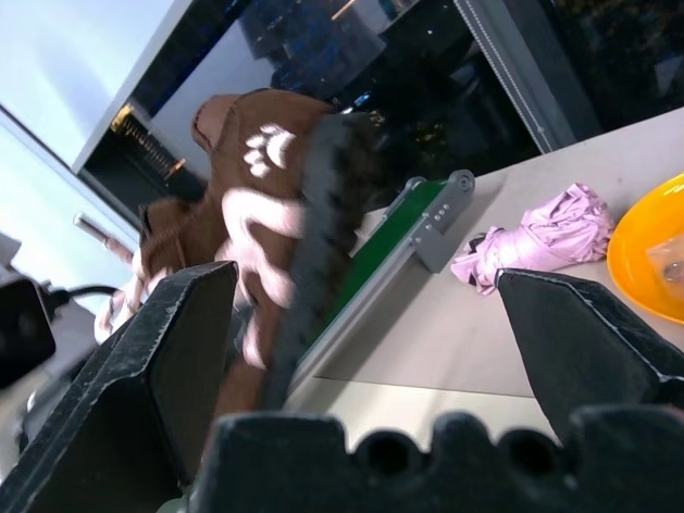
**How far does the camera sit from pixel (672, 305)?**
31.8 cm

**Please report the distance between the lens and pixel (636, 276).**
35.5 cm

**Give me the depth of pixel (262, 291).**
14.2 cm

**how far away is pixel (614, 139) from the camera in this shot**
52.7 cm

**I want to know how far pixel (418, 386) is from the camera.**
44.9 cm

